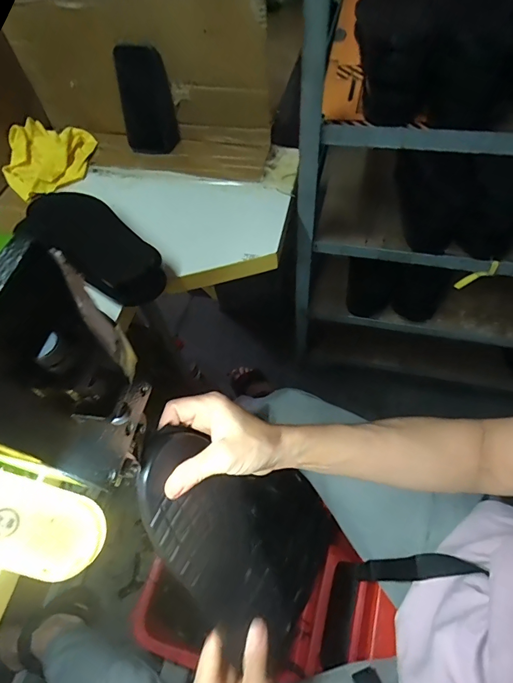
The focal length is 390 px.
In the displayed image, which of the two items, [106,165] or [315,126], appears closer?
[315,126]

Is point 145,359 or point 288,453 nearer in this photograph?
point 288,453

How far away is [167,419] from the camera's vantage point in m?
0.352

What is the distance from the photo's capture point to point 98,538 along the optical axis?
0.174m

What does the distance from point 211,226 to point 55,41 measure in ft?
1.324

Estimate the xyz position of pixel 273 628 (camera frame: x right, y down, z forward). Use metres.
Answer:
(0.034, 0.588, 0.804)

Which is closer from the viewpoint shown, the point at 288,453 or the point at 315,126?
the point at 288,453

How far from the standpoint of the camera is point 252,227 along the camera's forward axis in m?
0.747

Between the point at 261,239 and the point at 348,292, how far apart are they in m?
0.262

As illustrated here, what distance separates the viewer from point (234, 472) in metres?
0.342

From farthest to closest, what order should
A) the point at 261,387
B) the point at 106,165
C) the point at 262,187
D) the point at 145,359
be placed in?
the point at 261,387, the point at 145,359, the point at 106,165, the point at 262,187

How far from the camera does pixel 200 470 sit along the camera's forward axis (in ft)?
1.104

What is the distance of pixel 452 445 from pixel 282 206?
476 millimetres

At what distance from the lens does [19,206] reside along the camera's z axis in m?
0.696

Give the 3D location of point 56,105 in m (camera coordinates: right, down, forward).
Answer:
(-0.384, -0.454, 0.753)

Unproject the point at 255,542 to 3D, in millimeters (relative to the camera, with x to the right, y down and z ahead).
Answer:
(-3, 433, 847)

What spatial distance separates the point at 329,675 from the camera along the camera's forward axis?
475mm

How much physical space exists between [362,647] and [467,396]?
29.60 inches

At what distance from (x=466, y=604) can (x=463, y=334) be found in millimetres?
629

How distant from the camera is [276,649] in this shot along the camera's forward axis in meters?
0.784

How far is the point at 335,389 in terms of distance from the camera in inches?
45.03

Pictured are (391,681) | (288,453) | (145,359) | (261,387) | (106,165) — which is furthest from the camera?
(261,387)

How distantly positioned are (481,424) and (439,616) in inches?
7.59
